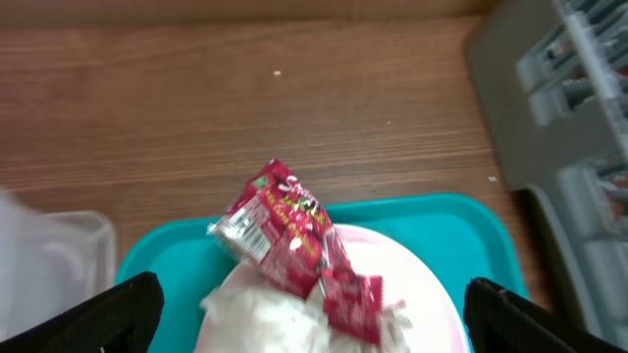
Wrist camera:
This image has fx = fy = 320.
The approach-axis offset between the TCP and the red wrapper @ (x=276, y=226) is 11 cm.
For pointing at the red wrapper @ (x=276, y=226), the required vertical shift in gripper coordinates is down.
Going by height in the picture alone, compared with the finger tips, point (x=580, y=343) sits lower.
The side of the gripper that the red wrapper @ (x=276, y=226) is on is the left.
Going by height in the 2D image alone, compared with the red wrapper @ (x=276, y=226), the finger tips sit lower.
